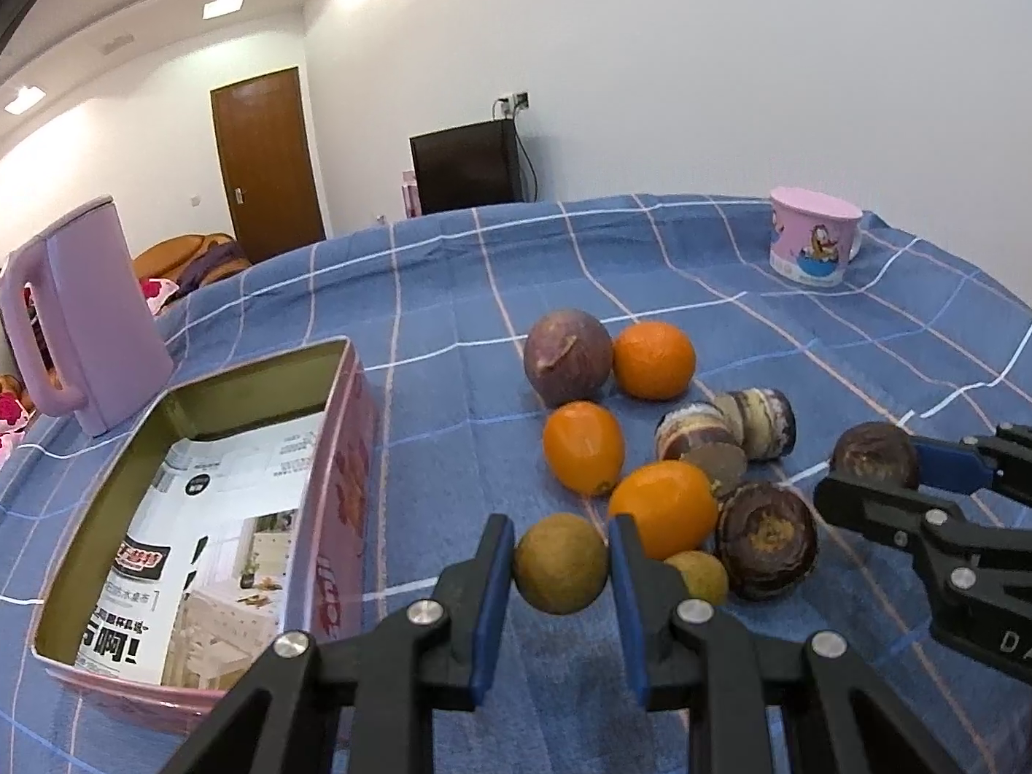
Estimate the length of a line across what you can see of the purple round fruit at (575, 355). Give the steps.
Actual size ≈ 4.6 cm
Opposite edges: (523, 367), (612, 347)
Apparent size = √((612 − 523)² + (367 − 347)²) = 91 px
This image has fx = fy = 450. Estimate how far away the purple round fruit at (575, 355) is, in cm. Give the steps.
Distance = focal length × actual size / apparent size = 450 × 4.6 / 91 = 22.7 cm
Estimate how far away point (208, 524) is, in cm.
17.3
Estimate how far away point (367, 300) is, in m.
0.38
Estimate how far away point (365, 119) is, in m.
2.35
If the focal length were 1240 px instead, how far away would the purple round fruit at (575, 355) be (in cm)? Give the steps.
Distance = focal length × actual size / apparent size = 1240 × 4.6 / 91 = 62.7 cm
